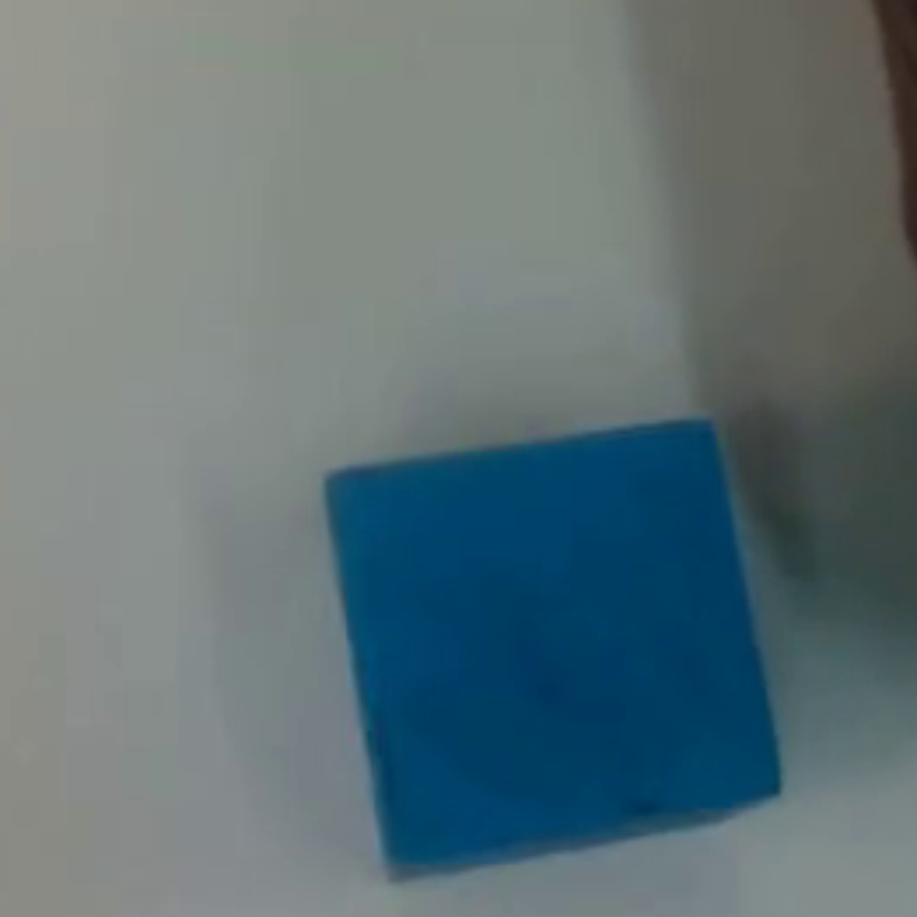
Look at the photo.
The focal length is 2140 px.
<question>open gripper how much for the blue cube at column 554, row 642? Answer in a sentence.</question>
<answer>The true width of the blue cube at column 554, row 642 is 4.8 centimeters.</answer>
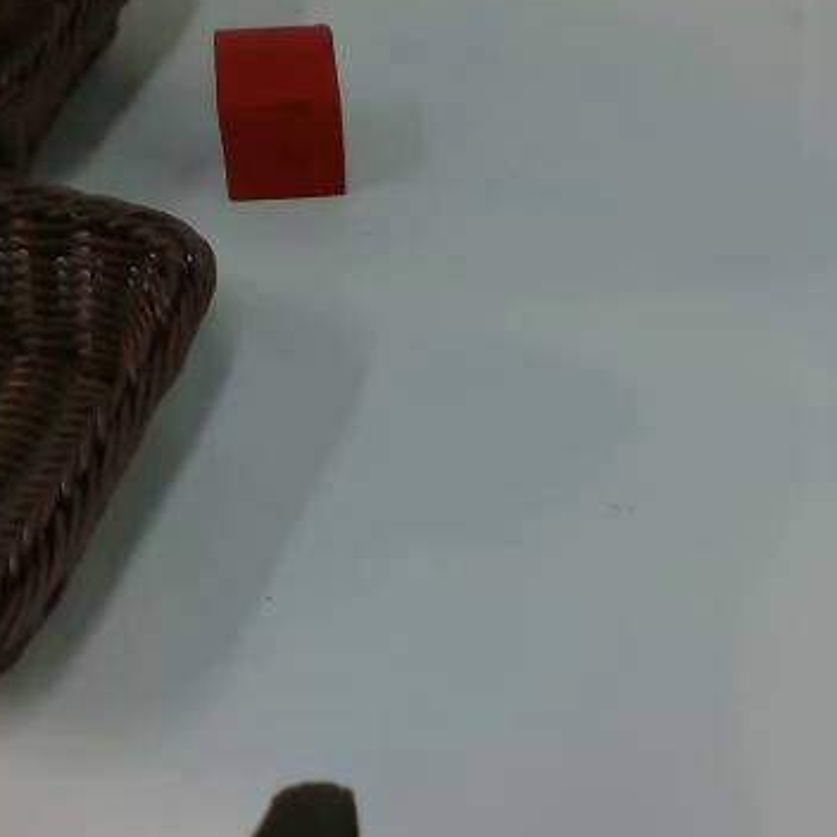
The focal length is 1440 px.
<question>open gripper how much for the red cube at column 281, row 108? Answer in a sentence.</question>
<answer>The true width of the red cube at column 281, row 108 is 4.7 centimeters.</answer>
